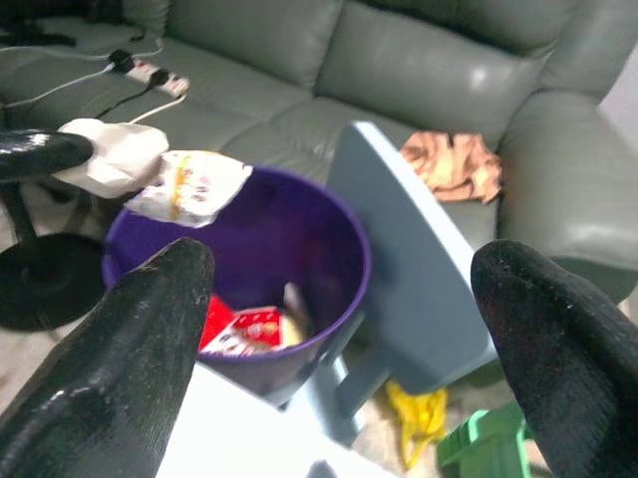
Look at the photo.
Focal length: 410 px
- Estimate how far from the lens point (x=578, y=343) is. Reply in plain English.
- Approximately 6.3 cm.
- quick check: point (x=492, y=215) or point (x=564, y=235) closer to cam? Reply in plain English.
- Point (x=564, y=235) is closer to the camera.
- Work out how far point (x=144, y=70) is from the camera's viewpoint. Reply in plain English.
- I'd estimate 95.9 cm.
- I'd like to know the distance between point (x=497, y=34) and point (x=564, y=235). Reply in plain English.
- They're about 56.0 cm apart.
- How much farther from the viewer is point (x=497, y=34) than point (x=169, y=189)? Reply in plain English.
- Something like 56.9 cm.
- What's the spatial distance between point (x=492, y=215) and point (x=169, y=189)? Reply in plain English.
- I'd say 64.5 cm.
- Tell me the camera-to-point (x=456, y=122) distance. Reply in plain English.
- Depth: 98.8 cm.
